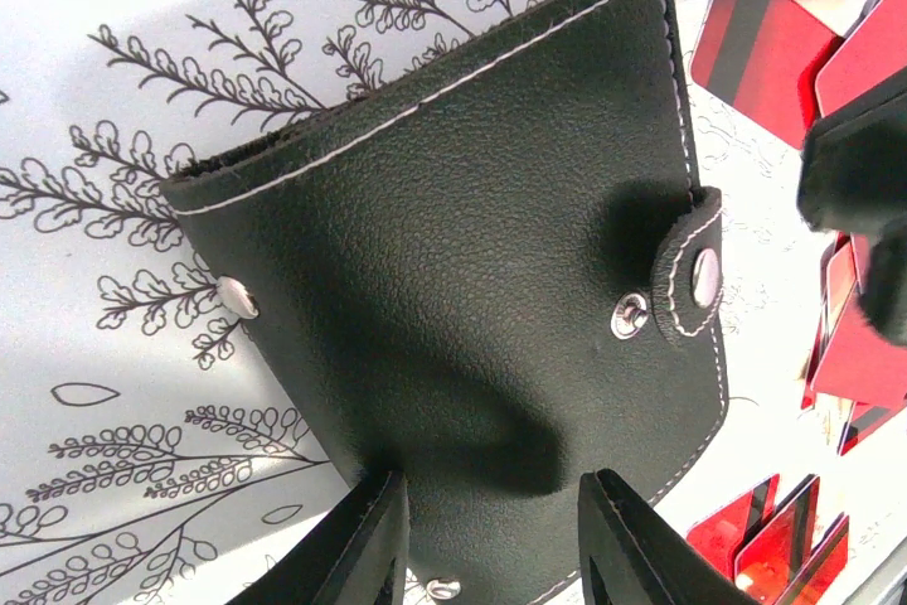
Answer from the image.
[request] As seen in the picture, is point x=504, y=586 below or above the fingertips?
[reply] In the picture, point x=504, y=586 is below the fingertips.
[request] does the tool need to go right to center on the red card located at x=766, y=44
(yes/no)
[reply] Yes.
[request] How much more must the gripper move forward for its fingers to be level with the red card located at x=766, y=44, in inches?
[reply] About 2.5 in along the axis.
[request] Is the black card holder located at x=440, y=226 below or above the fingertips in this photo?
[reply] The black card holder located at x=440, y=226 appears above the fingertips in the photo.
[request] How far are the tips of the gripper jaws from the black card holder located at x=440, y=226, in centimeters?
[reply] 4.9 cm away.
